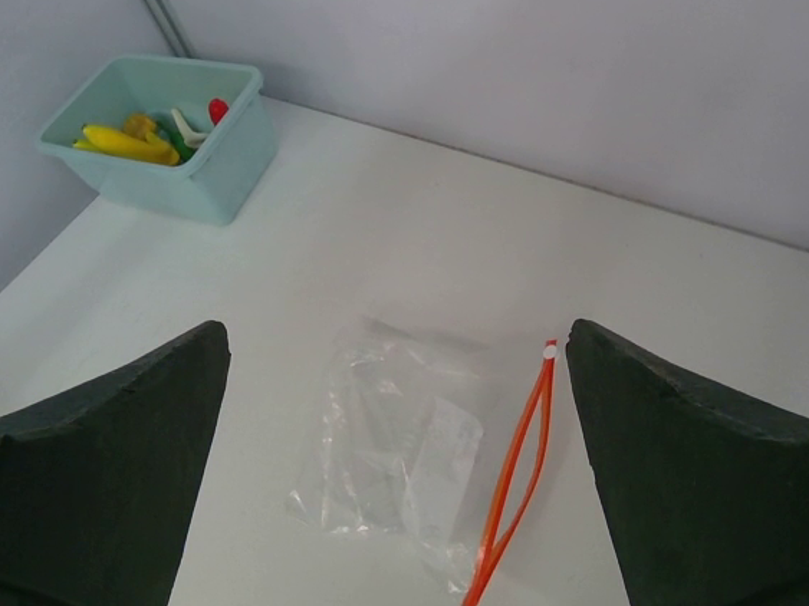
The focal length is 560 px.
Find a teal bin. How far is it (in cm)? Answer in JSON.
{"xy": [206, 190], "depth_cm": 74.9}
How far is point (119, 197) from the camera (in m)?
0.87
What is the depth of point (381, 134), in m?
0.89
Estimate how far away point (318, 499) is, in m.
0.58
